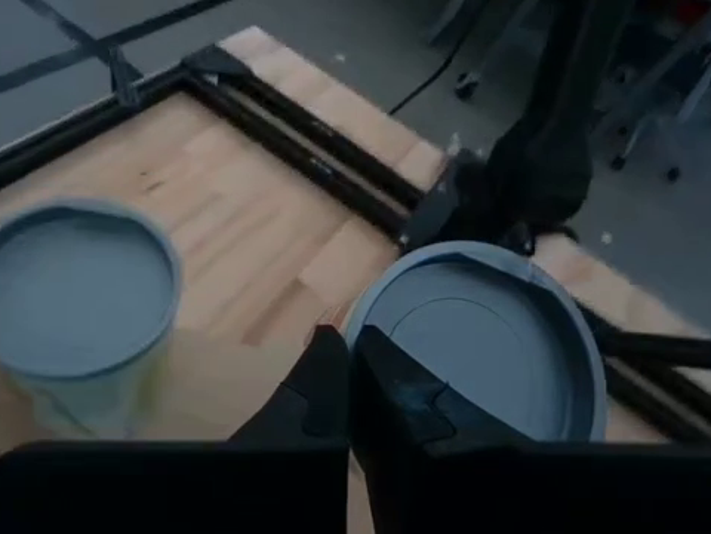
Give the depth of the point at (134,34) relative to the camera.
That's 76.1 inches.
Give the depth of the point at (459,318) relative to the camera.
That's 4.8 inches.
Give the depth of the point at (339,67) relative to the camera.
That's 88.3 inches.
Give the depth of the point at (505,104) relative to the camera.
That's 96.9 inches.
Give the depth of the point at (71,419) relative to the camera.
That's 6.3 inches.
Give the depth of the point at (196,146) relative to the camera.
That's 20.0 inches.
